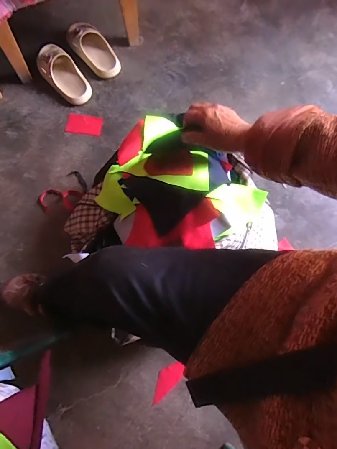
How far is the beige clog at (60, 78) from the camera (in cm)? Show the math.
Opposite edges: (41, 48), (88, 101)
Physical size ~ 20.8 cm
Apparent size = sqrt((88 - 41)**2 + (101 - 48)**2) = 71 px
Focal length ~ 320 px
Distance from the camera = focal length * physical size / apparent size = 320 * 20.8 / 71 = 93.7 cm
